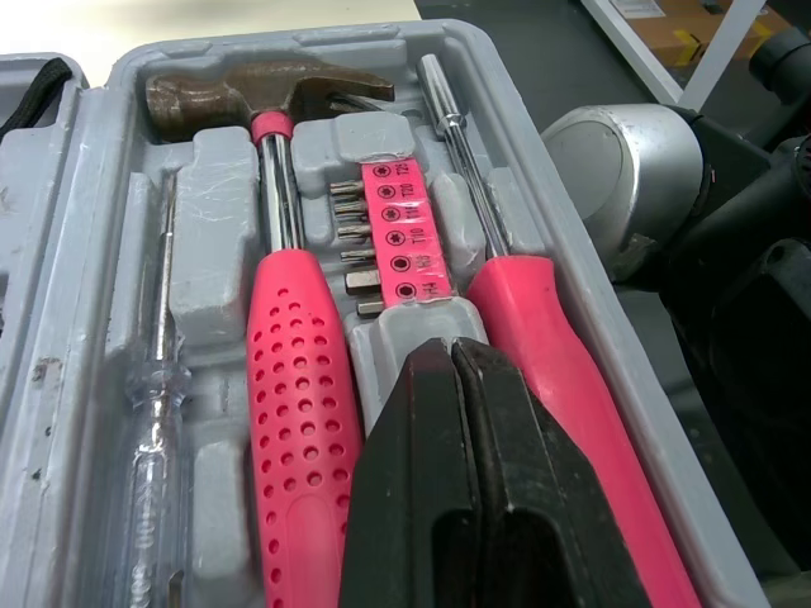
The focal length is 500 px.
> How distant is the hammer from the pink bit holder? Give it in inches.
Around 1.6 in.
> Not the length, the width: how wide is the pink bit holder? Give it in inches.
Around 0.6 in.
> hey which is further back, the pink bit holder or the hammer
The pink bit holder.
